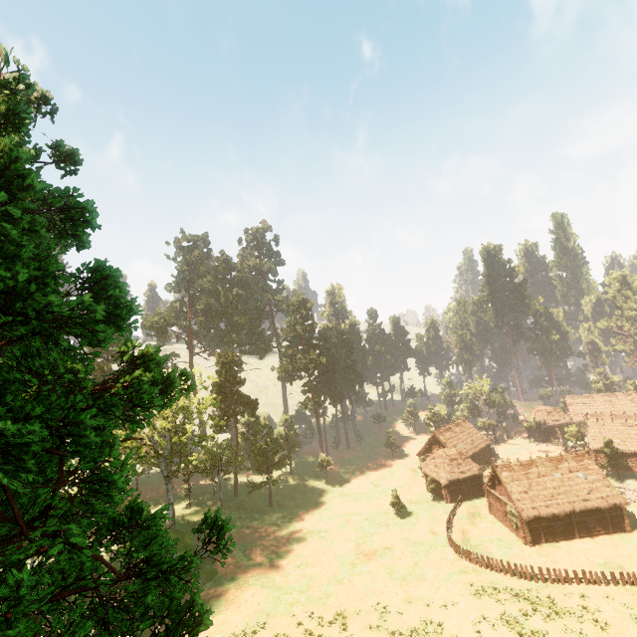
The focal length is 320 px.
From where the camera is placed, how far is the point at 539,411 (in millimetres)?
71312

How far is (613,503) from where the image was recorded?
122ft

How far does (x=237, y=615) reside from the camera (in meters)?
29.8

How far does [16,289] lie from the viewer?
627 cm

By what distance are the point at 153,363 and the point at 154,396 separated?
15.5ft

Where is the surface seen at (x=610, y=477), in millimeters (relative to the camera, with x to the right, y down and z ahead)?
(45601, 24782, 49719)

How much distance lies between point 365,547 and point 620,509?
30295 millimetres

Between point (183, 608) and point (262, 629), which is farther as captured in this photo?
point (262, 629)

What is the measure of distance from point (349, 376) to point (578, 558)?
51264mm

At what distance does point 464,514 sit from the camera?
1714 inches

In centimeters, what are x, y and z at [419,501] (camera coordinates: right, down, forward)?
(1554, 2810, 4900)

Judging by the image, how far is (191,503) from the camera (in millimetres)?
52312

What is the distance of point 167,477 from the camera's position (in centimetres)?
3925

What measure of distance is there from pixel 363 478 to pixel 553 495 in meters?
30.8

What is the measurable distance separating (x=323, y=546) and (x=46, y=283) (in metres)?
45.2

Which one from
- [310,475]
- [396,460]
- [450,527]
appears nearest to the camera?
[450,527]

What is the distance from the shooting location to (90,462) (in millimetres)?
6648

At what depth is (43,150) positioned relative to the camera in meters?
14.9

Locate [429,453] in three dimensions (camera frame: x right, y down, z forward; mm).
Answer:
(20939, 25446, 60094)

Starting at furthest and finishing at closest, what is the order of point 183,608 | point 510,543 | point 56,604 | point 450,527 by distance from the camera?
point 450,527 → point 510,543 → point 56,604 → point 183,608

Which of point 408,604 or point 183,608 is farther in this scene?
point 408,604

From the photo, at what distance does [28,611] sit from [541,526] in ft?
159

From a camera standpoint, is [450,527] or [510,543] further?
[450,527]
